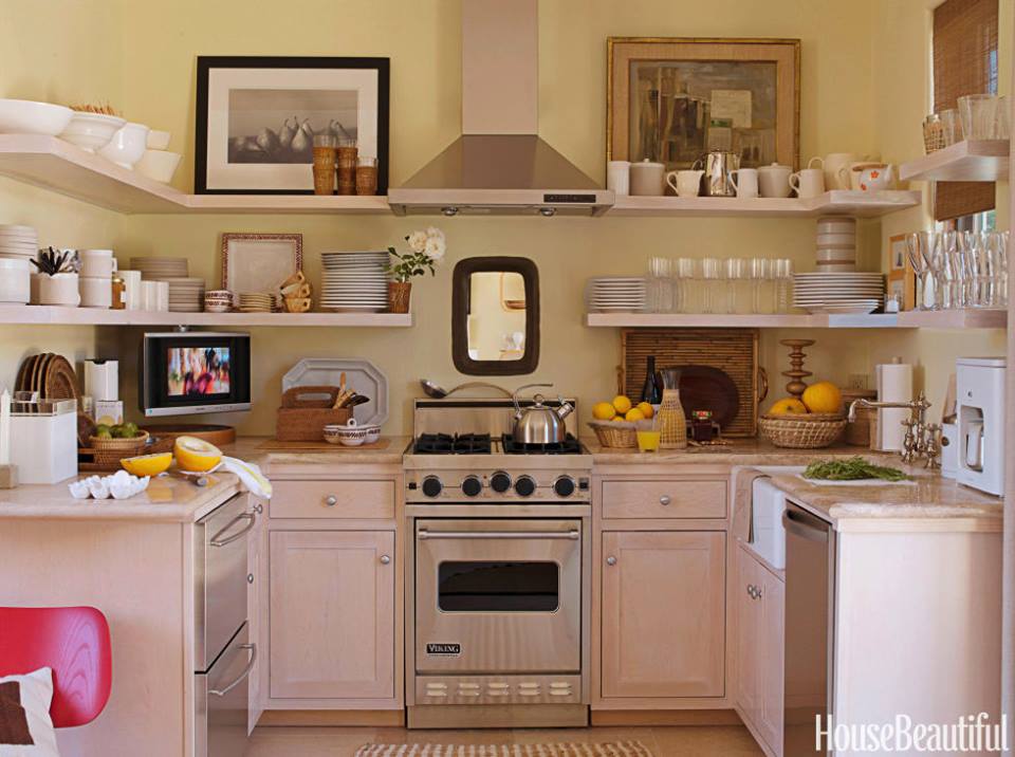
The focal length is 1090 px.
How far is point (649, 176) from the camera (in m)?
4.31
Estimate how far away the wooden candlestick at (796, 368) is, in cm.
442.2
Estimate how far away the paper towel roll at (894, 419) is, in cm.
396.3
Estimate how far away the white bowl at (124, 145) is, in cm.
346.3
